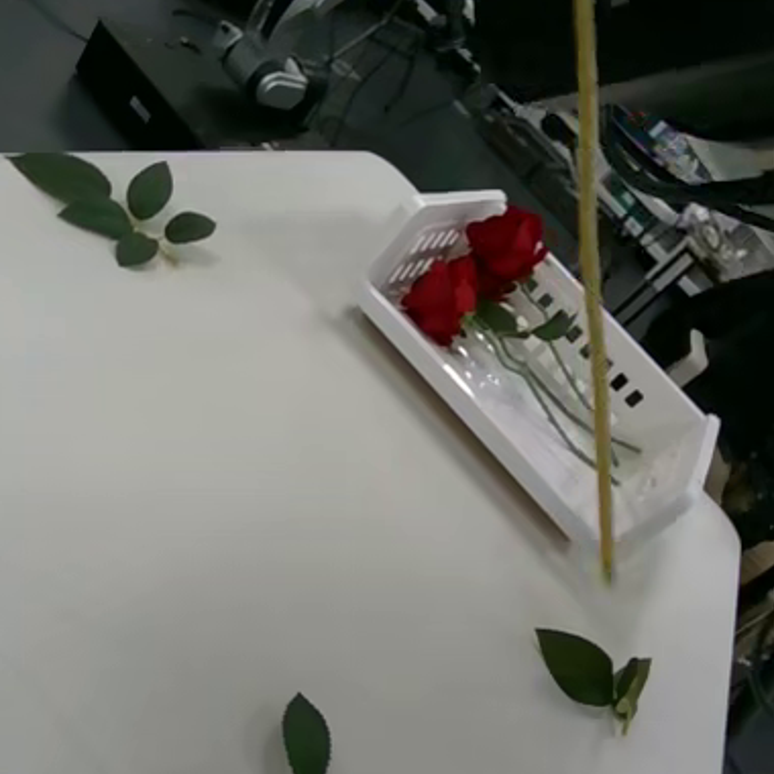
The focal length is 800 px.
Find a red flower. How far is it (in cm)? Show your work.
Position in the image: (438, 302)
Opposite edges: (422, 275), (468, 312)
Apparent span = √((468 - 422)² + (312 - 275)²) = 59 px
Real span ≈ 5.8 cm
Depth = focal length · real span / apparent span = 800 · 5.8 / 59 = 78.6 cm
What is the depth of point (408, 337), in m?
0.725
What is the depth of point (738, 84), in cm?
20.8
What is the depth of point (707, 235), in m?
3.018
